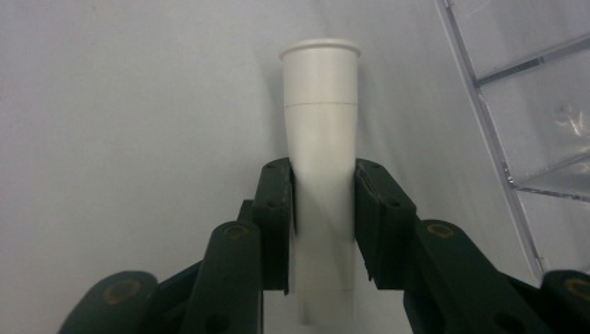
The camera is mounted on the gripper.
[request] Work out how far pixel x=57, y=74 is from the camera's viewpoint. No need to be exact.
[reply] 11cm
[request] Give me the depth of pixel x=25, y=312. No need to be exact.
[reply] 12cm
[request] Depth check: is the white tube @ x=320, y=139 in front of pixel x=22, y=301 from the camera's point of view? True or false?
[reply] True
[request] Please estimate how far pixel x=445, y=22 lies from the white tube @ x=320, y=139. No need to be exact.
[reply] 8cm
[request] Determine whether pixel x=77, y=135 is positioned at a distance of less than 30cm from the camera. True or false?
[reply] True
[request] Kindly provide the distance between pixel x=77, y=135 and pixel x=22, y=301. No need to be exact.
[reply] 7cm
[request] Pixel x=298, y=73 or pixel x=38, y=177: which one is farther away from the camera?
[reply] Pixel x=38, y=177
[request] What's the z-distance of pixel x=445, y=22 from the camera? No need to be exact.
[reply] 11cm
